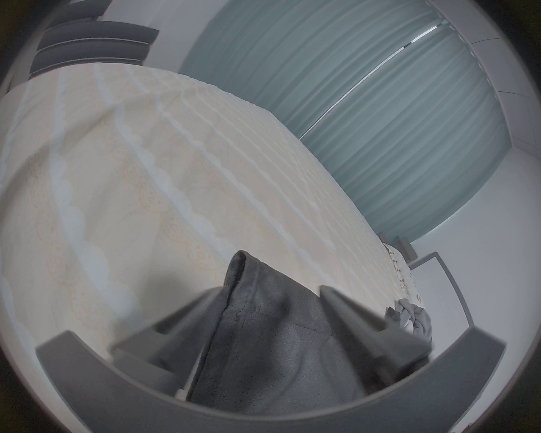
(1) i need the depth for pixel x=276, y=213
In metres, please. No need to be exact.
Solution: Pixel x=276, y=213 sits about 0.20m away.
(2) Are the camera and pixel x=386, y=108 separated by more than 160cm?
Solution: No.
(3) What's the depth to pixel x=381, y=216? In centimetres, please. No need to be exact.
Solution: Looks like 125cm.
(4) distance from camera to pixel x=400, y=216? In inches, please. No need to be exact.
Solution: It's about 46in away.
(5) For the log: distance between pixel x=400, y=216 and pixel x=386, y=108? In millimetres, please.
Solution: roughly 1033mm
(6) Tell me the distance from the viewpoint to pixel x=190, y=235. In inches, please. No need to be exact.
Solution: The depth is 4in.
